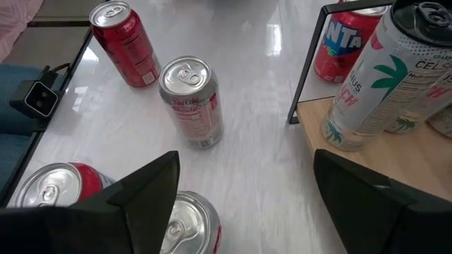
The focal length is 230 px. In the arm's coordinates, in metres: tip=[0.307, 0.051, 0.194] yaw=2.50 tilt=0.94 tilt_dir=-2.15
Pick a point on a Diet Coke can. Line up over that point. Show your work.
Diet Coke can: pixel (188, 102)
Where the gripper would land: (247, 231)
Offset right in the picture ~ -0.053 m
Offset up in the picture ~ 0.101 m
Picture right, in the arm's axes = (cos(yaw), sin(yaw)) = (cos(2.50), sin(2.50)) = (-0.801, 0.598)
Picture up, in the arm's axes = (-sin(yaw), cos(yaw)) = (-0.598, -0.801)
Move = offset right * picture right + offset up * picture up = -0.053 * (-0.801, 0.598) + 0.101 * (-0.598, -0.801) = (-0.018, -0.113) m
Target = tip + move = (0.307, 0.051) + (-0.018, -0.113) = (0.289, -0.062) m
Length of the move = sqrt((-0.018)**2 + (-0.113)**2) = 0.114 m
Lined up already (within 0.02 m)? 0.114 >= 0.02, so no
